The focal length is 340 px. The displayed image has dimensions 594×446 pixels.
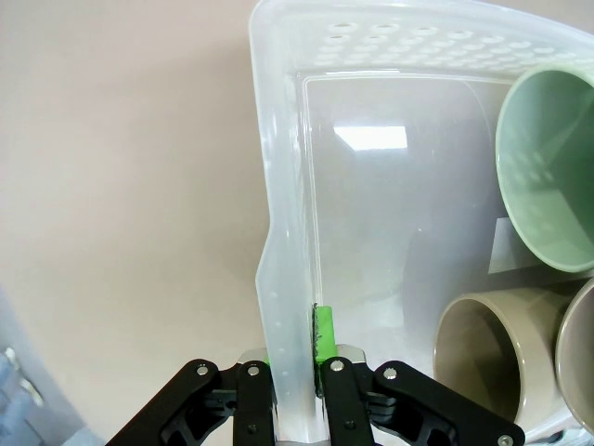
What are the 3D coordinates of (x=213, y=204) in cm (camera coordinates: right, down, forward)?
(-5.1, -1.4, 20.3)

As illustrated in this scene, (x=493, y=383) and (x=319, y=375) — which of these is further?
(x=493, y=383)

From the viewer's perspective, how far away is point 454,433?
0.07 metres

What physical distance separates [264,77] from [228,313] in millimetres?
182

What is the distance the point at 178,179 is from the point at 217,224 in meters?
0.04

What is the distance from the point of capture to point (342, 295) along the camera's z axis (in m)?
0.19

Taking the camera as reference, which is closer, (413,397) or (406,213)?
(413,397)

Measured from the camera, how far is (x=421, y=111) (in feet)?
0.54

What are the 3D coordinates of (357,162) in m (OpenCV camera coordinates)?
(0.032, -0.035, 0.173)

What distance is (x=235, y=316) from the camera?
0.23 metres

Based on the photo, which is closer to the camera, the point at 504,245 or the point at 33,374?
the point at 504,245

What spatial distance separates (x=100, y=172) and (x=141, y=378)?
0.20 meters

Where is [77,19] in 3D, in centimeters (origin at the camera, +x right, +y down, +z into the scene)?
(-14.8, -14.1, 16.0)

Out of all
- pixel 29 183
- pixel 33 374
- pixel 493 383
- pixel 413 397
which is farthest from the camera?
pixel 33 374

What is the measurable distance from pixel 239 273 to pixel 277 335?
12.3 cm

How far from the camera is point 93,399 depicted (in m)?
0.31

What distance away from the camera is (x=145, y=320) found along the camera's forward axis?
0.25m

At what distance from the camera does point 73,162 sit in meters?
0.20

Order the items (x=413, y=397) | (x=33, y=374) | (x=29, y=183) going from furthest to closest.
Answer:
(x=33, y=374) → (x=29, y=183) → (x=413, y=397)

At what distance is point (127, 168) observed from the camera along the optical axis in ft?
0.66

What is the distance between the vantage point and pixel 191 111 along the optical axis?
0.598 ft

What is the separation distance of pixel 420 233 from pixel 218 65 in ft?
0.49
